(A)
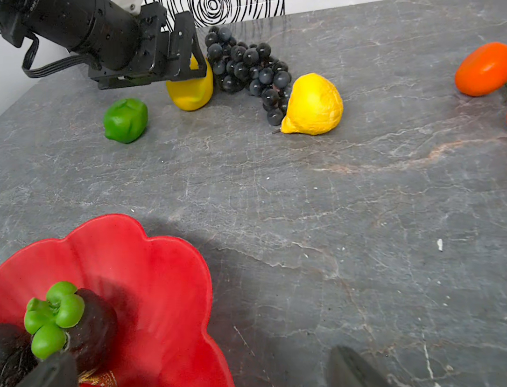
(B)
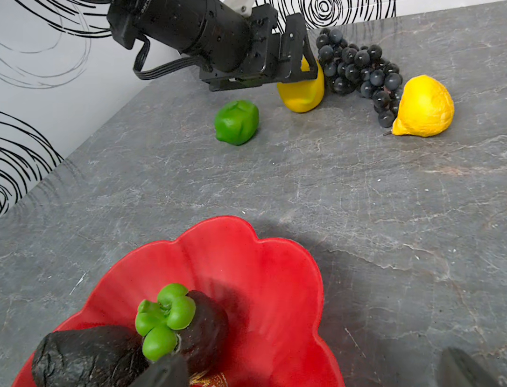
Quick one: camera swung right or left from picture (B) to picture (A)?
right

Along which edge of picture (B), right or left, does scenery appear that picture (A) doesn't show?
left

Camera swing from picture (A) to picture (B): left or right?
left

